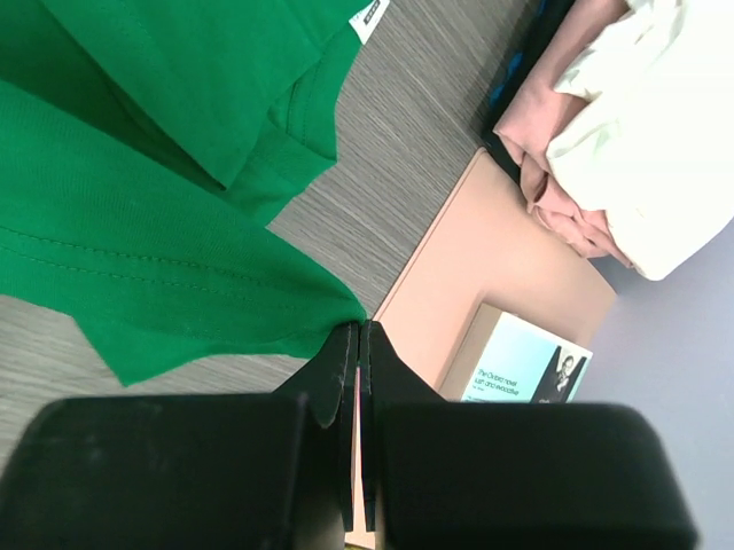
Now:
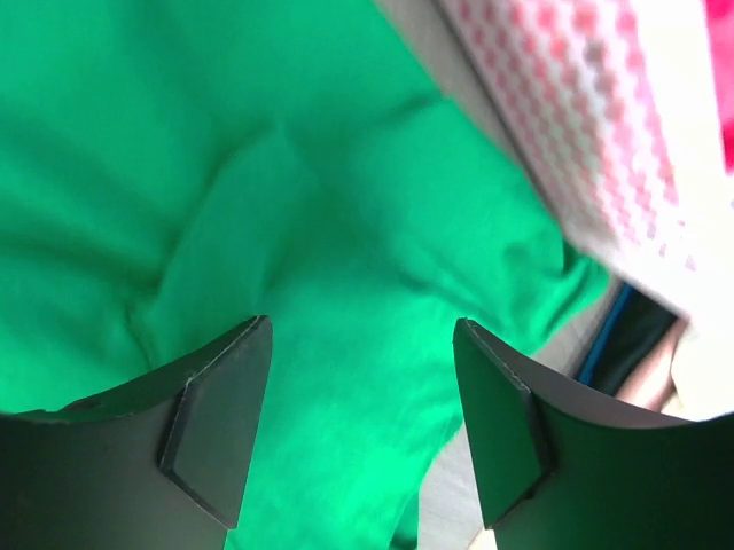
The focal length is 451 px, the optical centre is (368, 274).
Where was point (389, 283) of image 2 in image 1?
out of view
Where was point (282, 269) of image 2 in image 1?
out of view
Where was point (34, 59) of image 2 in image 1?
out of view
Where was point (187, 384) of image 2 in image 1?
on the gripper
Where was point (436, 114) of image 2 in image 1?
out of view
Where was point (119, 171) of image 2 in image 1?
out of view
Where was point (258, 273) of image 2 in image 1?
out of view
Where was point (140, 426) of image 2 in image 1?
on the gripper
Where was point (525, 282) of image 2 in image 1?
out of view
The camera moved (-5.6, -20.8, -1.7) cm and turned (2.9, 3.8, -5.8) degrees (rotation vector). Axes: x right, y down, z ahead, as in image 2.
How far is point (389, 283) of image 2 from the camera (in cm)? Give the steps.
In image 1: out of view, so can't triangulate
Depth by eye ~ 19.3 cm
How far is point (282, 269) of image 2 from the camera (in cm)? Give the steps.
In image 1: out of view, so can't triangulate
Depth by eye ~ 16.2 cm
